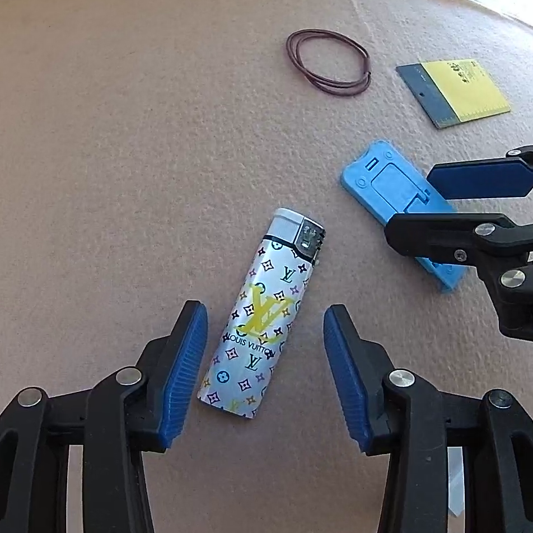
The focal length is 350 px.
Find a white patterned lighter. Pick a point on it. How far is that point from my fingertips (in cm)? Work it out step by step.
Where the fingertips would meet: pixel (266, 307), depth: about 13.1 cm
White patterned lighter: pixel (237, 380), depth: about 12.6 cm
Forward = object depth - fingertip depth = 12.6 - 13.1 = -0.5 cm
Right of the fingertips: about -1.1 cm
Down from the fingertips: about 3.0 cm
Total distance = sqrt(forward^2 + right^2 + down^2) = sqrt((-0.5)^2 + (-1.1)^2 + 3.0^2) = 3.2 cm
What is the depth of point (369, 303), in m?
0.154
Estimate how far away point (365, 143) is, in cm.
18.2
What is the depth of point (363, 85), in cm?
19.7
